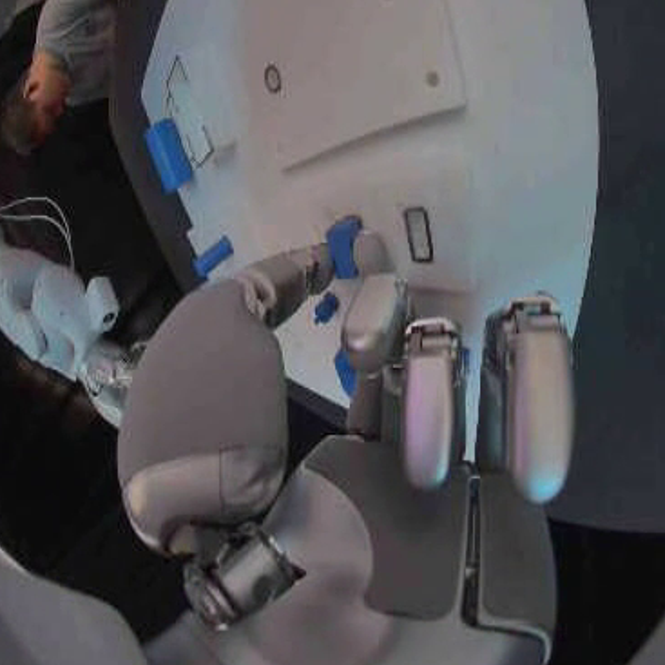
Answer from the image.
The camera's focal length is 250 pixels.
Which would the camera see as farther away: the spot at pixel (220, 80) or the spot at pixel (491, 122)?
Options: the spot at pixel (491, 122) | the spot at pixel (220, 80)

the spot at pixel (220, 80)

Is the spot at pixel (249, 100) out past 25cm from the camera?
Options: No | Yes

No

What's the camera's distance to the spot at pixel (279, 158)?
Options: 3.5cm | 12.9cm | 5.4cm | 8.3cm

12.9cm

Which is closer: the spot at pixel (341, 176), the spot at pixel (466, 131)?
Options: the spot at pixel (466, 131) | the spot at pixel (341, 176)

the spot at pixel (466, 131)

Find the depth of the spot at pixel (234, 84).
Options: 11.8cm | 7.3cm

11.8cm

